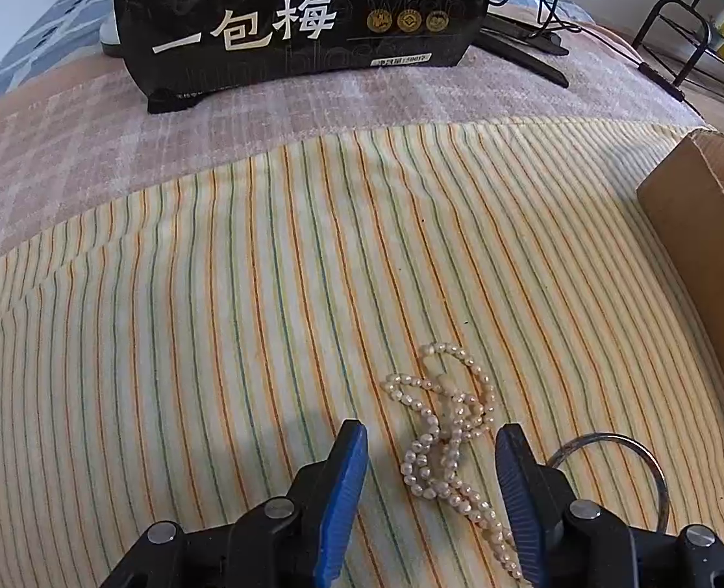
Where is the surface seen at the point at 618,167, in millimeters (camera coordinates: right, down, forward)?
(170, -92, 223)

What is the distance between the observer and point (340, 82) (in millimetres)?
238

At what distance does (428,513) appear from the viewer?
121 millimetres

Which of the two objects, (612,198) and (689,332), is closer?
(689,332)

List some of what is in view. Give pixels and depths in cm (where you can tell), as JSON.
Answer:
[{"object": "pearl necklace", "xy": [447, 441]}, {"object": "thin dark bangle", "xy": [632, 461]}, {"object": "striped bedsheet", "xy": [164, 344], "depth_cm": 14.5}]

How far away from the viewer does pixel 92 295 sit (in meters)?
0.152

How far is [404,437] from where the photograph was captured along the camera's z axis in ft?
0.439

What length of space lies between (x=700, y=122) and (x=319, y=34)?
1.382 feet

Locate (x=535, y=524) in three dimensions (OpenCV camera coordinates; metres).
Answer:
(0.033, 0.046, 0.065)

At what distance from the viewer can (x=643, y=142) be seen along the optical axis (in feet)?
0.824

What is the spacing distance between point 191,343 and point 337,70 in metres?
0.204

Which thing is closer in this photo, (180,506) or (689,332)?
(180,506)

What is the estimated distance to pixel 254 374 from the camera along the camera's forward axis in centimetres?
14.2

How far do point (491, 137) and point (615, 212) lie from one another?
8.8 cm

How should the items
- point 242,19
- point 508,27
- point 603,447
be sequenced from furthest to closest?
point 508,27, point 242,19, point 603,447

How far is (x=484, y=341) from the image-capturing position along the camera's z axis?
6.08 inches

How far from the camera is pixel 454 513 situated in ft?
0.399

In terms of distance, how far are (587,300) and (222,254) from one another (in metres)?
0.166
